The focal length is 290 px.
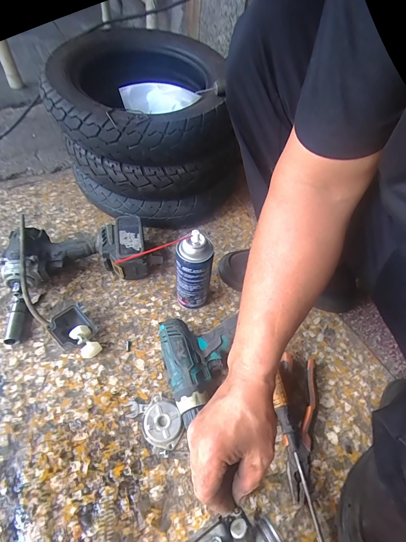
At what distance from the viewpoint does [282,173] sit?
0.950 ft

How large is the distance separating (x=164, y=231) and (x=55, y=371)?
0.338m

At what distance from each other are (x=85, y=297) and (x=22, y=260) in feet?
0.392

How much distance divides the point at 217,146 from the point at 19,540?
2.089ft

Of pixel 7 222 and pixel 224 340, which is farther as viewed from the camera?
pixel 7 222

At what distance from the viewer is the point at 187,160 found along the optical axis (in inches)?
20.67

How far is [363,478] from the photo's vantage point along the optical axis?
375 millimetres

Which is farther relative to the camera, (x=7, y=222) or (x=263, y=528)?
(x=7, y=222)

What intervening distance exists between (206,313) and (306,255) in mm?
282

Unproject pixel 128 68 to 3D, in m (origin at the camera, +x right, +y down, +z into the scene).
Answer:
(-0.147, -0.397, 0.568)

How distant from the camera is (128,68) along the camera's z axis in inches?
22.37

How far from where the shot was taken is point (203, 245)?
1.391ft

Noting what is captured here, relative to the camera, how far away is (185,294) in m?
0.500

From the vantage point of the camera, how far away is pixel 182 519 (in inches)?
14.29

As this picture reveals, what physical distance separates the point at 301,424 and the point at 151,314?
29.7 centimetres

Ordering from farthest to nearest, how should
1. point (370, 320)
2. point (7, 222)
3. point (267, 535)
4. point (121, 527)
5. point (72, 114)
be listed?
point (7, 222)
point (370, 320)
point (72, 114)
point (121, 527)
point (267, 535)

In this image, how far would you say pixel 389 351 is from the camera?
0.512 m

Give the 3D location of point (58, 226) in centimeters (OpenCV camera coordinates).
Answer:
(-31.1, -9.6, 62.4)

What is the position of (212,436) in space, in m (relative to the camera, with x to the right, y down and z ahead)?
(0.009, 0.146, 0.256)

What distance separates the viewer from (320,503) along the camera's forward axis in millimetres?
383

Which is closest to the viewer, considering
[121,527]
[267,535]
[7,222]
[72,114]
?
[267,535]

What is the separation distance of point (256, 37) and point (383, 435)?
46.1 cm
